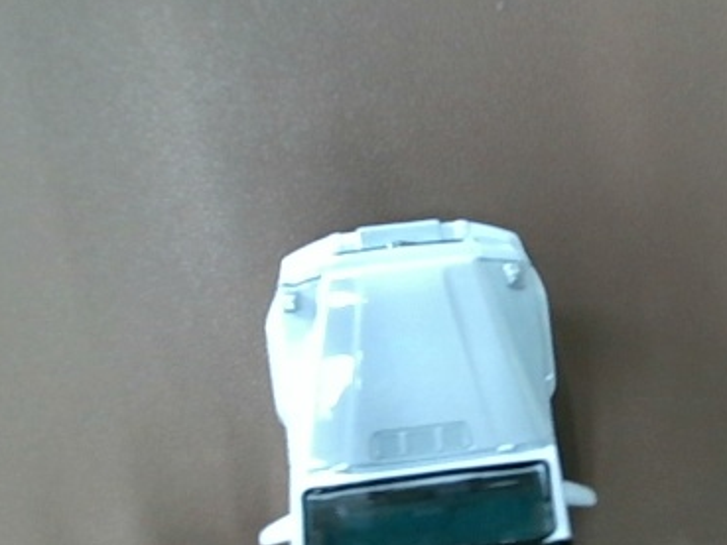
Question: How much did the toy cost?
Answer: I can't tell the toy's price from a photo.

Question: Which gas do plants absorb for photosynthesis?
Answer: Plants absorb carbon dioxide for photosynthesis.

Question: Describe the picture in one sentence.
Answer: A white toy vehicle with a dark windshield is seen from above on a plain brown surface, with its rear cut off by the bottom edge of the photo.

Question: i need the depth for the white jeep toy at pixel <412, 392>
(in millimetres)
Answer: Relative to the camera, the white jeep toy at pixel <412, 392> sits at a depth of 127 millimetres.

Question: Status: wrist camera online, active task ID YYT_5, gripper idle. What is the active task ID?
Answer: The active task ID is YYT_5.

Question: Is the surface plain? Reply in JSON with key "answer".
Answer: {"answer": "yes"}

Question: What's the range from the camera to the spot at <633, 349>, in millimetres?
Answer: The spot at <633, 349> appears at a camera distance of 160 millimetres.

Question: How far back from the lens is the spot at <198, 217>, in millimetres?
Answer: The distance from the camera to the spot at <198, 217> is 166 millimetres.

